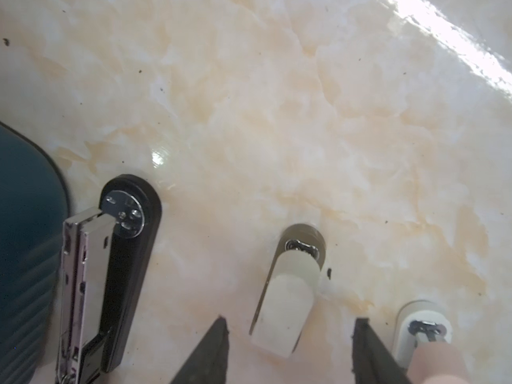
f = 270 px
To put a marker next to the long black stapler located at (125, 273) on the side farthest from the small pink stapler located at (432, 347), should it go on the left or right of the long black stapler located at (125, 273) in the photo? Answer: left
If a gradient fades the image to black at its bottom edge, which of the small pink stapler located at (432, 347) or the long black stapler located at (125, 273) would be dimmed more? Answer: the small pink stapler
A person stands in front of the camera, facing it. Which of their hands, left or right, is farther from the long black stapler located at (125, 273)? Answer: left
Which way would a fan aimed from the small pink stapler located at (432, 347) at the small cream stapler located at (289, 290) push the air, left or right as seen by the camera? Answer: left
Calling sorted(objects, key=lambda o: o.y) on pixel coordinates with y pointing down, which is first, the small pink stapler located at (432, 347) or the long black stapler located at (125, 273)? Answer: the long black stapler
